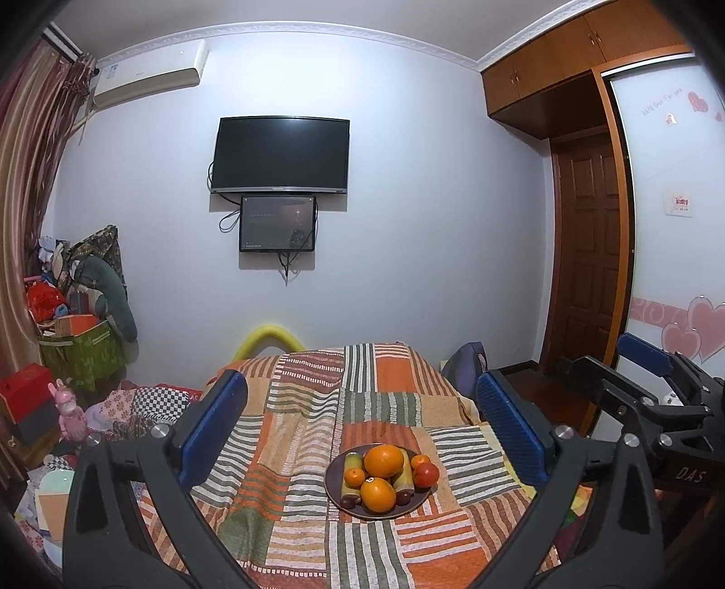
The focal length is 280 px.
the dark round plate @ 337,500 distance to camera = 36.9 cm
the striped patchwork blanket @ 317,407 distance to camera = 65.7 cm
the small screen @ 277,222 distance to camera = 133.6 cm
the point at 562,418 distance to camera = 140.2 cm
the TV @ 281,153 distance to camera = 128.8 cm
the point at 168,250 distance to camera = 126.0 cm
